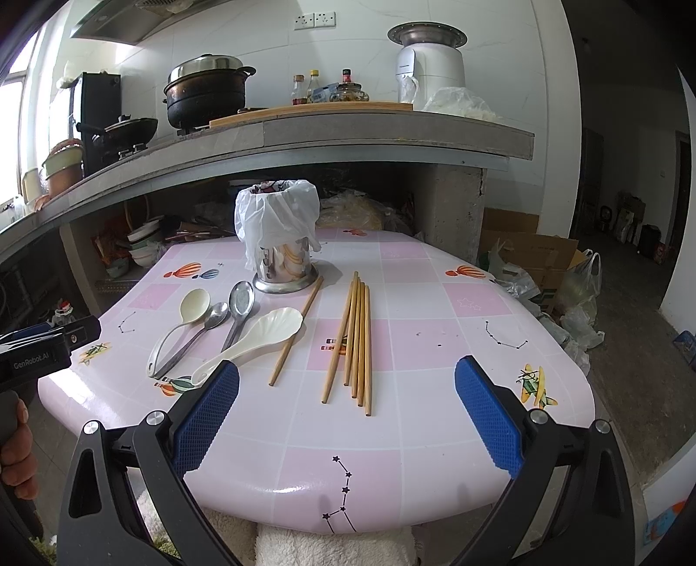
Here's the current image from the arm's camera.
In this image, the depth of the single chopstick @ column 284, row 356 is roughly 304 millimeters.
The depth of the white plastic bag @ column 274, row 213 is 363 millimeters.
Of the two, the metal holder @ column 282, row 265 and the pink table @ column 391, row 457, the farther is the metal holder.
Of the point at column 438, row 133 and the point at column 173, row 231, the more distant from the viewpoint is the point at column 173, row 231.
The distance between the lens and the point at column 543, row 295 is 925 millimeters.
The scene depth at the point at column 461, row 279 is 452 millimeters.
In this image, the depth of the point at column 401, row 100 is roughly 671 millimeters.
